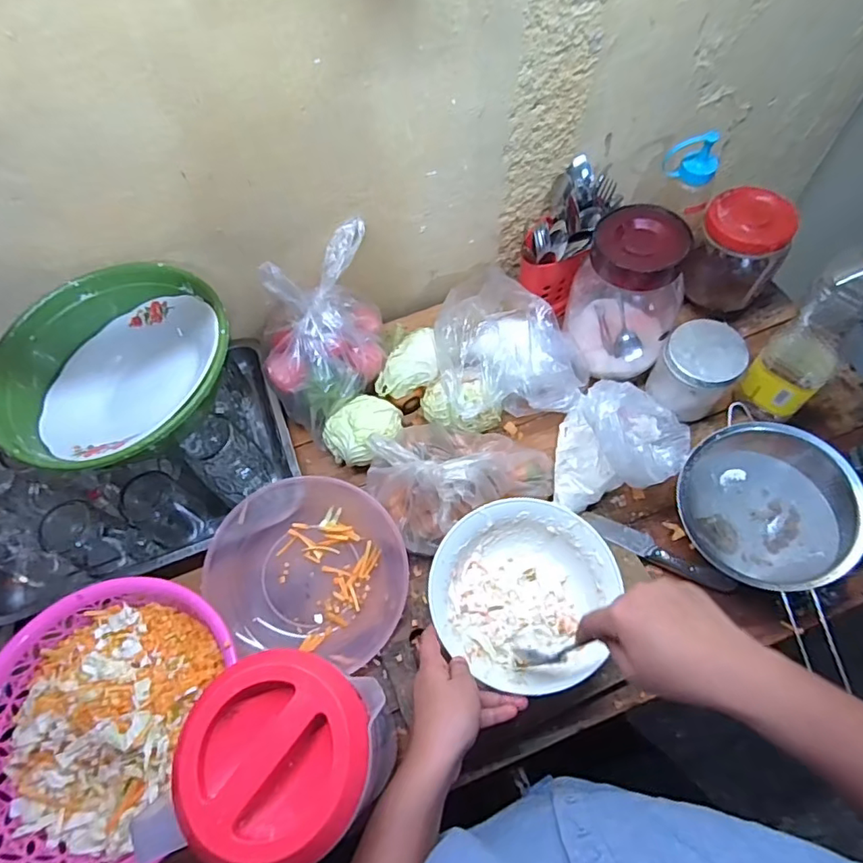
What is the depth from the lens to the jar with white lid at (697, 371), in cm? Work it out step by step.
Opposite edges: (730, 326), (665, 407)
Real size across the view ≈ 12.8 cm
Size in pixels = √((730 - 665)² + (407 - 326)²) = 104 px
Focal length ≈ 540 px
Depth = focal length · real size / size in pixels = 540 · 12.8 / 104 = 66.5 cm
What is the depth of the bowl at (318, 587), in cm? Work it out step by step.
Opposite edges: (201, 574), (409, 574)
Real size across the view ≈ 23.4 cm
Size in pixels = 409 - 201 = 208 px
Depth = focal length · real size / size in pixels = 540 · 23.4 / 208 = 60.8 cm
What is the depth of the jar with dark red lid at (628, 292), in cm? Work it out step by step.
Opposite edges: (657, 205), (598, 378)
Real size across the view ≈ 22.1 cm
Size in pixels = √((657 - 598)² + (378 - 205)²) = 183 px
Depth = focal length · real size / size in pixels = 540 · 22.1 / 183 = 65.2 cm
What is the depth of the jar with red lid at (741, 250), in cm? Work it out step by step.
Opposite edges: (766, 189), (714, 314)
Real size across the view ≈ 17.9 cm
Size in pixels = √((766 - 714)² + (314 - 189)²) = 135 px
Depth = focal length · real size / size in pixels = 540 · 17.9 / 135 = 71.6 cm
